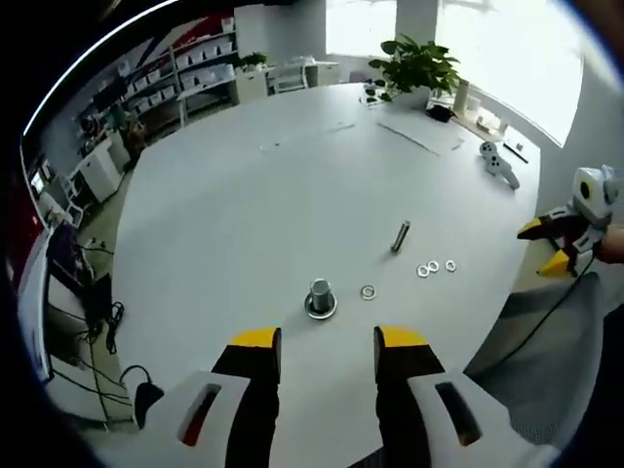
Estimate depth: the short threaded stud at (x=320, y=292). Answer in mm. Answer in a sentence.
The depth of the short threaded stud at (x=320, y=292) is 185 mm.

I'm trying to tell which is farther from the camera, the spot at pixel (x=276, y=152) or the white table at (x=244, y=194). Answer in a sentence.
As for the spot at pixel (x=276, y=152) and the white table at (x=244, y=194), the farther away is the spot at pixel (x=276, y=152).

Range to the spot at pixel (x=497, y=299)? Answer in mm. Answer in a sentence.
The camera sees the spot at pixel (x=497, y=299) at a depth of 230 mm.

The spot at pixel (x=203, y=293) vs the spot at pixel (x=324, y=219), which is nearer the lens? Answer in a sentence.
Looking at the spot at pixel (x=203, y=293) and the spot at pixel (x=324, y=219), what sits nearer the lens is the spot at pixel (x=203, y=293).

Which of these is closer to the viewer: the spot at pixel (x=261, y=292) or the spot at pixel (x=479, y=131)? Answer in a sentence.
Looking at the spot at pixel (x=261, y=292) and the spot at pixel (x=479, y=131), what sits nearer the lens is the spot at pixel (x=261, y=292).

From this vantage point, how far off is the spot at pixel (x=489, y=173)? Answer in mm. Answer in a sentence.
From where the picture was taken, the spot at pixel (x=489, y=173) is about 449 mm away.

Using depth, how far is the short threaded stud at (x=320, y=292) from the white table at (x=244, y=194)? Answer in mm. Answer in a sentence.
The real-world distance between the short threaded stud at (x=320, y=292) and the white table at (x=244, y=194) is approximately 274 mm.

